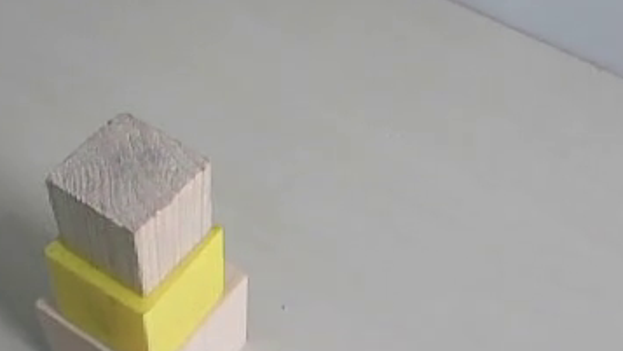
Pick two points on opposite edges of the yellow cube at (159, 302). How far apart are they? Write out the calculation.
Real size ≈ 8.0 cm
Edge pixels: (59, 311), (219, 297)
Size in pixels = √((219 − 59)² + (311 − 297)²) = 161 px
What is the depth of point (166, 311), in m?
0.397
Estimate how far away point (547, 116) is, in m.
0.654
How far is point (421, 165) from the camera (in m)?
0.620
